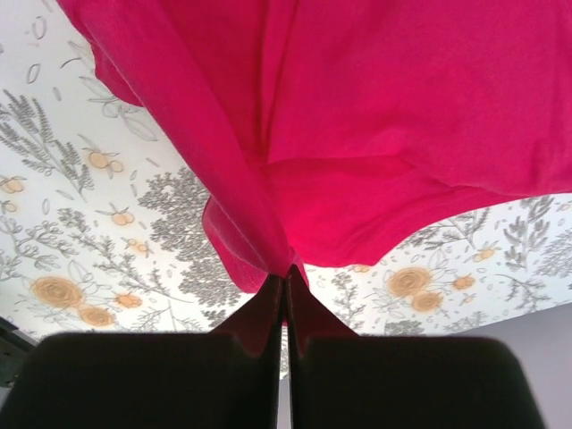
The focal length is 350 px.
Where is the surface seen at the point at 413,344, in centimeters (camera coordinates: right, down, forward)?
(1.2, 1.2, 3.3)

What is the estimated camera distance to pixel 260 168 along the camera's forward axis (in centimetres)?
22.2

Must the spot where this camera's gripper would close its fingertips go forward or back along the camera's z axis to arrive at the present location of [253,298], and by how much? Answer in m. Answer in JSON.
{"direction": "back", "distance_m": 0.053}

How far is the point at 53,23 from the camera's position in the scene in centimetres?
17.0

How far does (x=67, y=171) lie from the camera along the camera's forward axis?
0.726 ft

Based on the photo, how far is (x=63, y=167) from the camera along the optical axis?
22.0cm

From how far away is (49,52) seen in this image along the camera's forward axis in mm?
178

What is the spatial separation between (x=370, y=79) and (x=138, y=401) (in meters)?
0.199

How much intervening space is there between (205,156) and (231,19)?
7.4 centimetres

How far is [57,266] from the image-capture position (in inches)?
10.75

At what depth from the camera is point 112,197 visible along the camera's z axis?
237 mm

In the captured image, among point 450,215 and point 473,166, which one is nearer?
point 473,166

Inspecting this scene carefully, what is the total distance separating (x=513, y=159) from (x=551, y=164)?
0.089 feet

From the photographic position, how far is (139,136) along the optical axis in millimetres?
211

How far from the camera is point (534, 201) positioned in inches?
10.68

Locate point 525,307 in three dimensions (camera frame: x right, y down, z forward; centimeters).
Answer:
(25.0, 9.2, 36.3)

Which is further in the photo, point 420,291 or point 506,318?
point 506,318

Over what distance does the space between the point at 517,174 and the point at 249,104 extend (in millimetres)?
182

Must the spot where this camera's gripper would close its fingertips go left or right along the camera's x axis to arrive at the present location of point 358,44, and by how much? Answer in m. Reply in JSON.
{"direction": "right", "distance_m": 0.040}

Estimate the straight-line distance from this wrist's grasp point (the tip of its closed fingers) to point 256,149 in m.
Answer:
0.092

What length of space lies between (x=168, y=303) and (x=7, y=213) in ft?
0.455

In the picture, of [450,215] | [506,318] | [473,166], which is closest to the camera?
[473,166]

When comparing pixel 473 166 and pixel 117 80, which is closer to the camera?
pixel 117 80

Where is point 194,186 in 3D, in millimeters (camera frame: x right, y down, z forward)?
(-62, -22, 237)

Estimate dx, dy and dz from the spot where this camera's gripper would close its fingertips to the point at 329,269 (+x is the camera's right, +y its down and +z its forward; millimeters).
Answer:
(38, 24, 152)

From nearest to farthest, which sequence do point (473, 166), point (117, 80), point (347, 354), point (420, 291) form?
point (347, 354) < point (117, 80) < point (473, 166) < point (420, 291)

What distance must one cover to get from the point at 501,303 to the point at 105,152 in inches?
15.01
